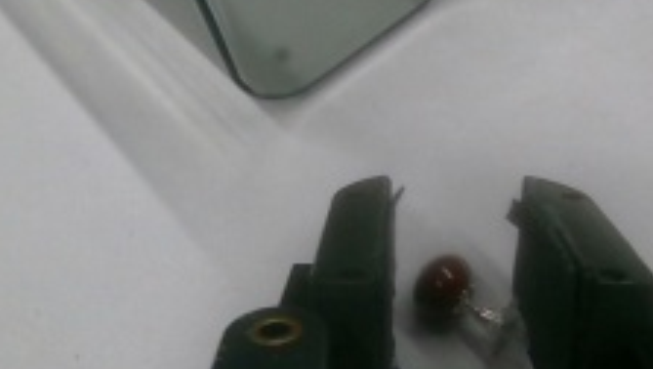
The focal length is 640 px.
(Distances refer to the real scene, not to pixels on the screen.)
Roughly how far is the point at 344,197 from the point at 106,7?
100 mm

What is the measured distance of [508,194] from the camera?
118 millimetres

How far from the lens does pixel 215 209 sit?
0.128 meters

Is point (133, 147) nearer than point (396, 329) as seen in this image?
No

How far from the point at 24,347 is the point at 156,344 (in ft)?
0.082

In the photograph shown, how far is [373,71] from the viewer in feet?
0.461

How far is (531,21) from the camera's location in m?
0.141

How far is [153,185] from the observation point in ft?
0.441

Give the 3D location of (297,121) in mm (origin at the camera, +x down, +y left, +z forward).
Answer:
(-13, 6, 137)

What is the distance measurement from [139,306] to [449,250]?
58 millimetres

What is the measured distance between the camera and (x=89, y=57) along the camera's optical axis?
0.158 meters

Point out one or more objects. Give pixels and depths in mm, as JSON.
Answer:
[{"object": "metal pin", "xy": [443, 285], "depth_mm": 108}]

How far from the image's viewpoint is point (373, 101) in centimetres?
13.6

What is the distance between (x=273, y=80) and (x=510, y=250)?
0.065 metres

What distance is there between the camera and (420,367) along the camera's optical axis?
106 mm

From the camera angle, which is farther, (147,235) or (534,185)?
(147,235)

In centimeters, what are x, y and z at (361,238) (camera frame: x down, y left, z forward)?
(0.7, -0.5, 8.4)

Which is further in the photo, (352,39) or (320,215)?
(352,39)
